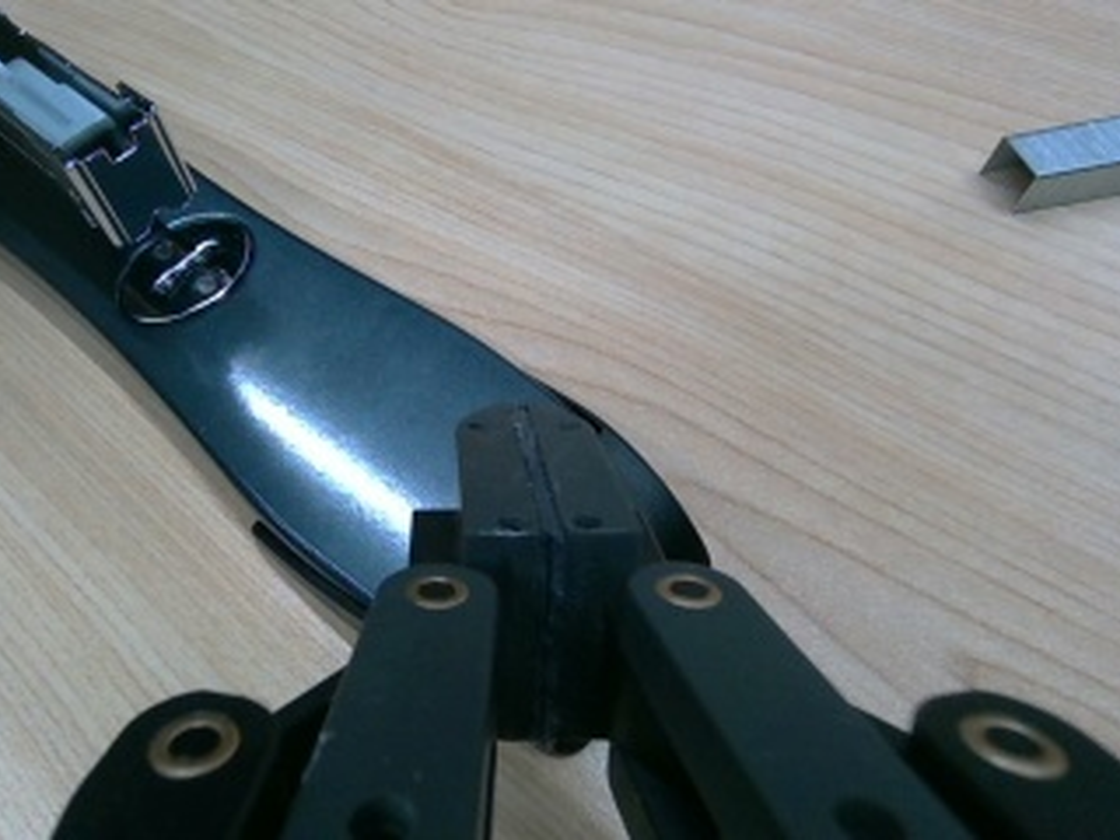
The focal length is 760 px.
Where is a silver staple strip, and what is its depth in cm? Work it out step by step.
Position in the image: (1111, 155)
Edges: (1085, 125), (1099, 197)
Size in pixels = √((1099 − 1085)² + (197 − 125)²) = 73 px
Real size ≈ 1.4 cm
Depth = focal length × real size ÷ size in pixels = 760 × 1.4 ÷ 73 = 14.6 cm
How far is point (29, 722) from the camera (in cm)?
12.0
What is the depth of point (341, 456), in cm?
11.0
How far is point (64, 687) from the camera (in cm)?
12.2
